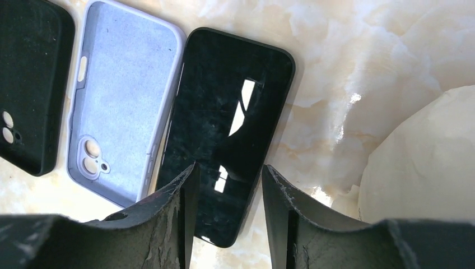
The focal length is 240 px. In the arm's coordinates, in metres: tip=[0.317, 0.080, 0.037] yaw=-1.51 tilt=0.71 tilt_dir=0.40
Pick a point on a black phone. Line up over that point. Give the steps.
Black phone: at (238, 71)
Going straight down, the gripper lands at: (238, 161)
Error right in the image ≈ 0.001 m
Error up in the image ≈ 0.059 m
Image right, in the arm's axes = (cos(yaw), sin(yaw)) = (cos(-1.51), sin(-1.51)) = (0.061, -0.998)
Image up, in the arm's axes = (-sin(yaw), cos(yaw)) = (0.998, 0.061)
Move = error right · image right + error up · image up = 0.001 · (0.061, -0.998) + 0.059 · (0.998, 0.061) = (0.059, 0.003) m
Target = tip + move = (0.317, 0.080) + (0.059, 0.003) = (0.376, 0.083) m
Length of the move = √(0.059² + 0.003²) = 0.059 m
Lined up before moving (within 0.02 m)? 0.059 ≥ 0.02, so no
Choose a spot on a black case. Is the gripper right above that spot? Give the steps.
Black case: at (37, 24)
Going straight down, the gripper lands at: (238, 161)
Error right in the image ≈ -0.161 m
Error up in the image ≈ 0.096 m
Image right, in the arm's axes = (cos(yaw), sin(yaw)) = (cos(-1.51), sin(-1.51)) = (0.061, -0.998)
Image up, in the arm's axes = (-sin(yaw), cos(yaw)) = (0.998, 0.061)
Move = error right · image right + error up · image up = -0.161 · (0.061, -0.998) + 0.096 · (0.998, 0.061) = (0.086, 0.167) m
Target = tip + move = (0.317, 0.080) + (0.086, 0.167) = (0.403, 0.247) m
Length of the move = √(0.086² + 0.167²) = 0.188 m
Lined up (within 0.02 m)? 0.188 ≥ 0.02, so no
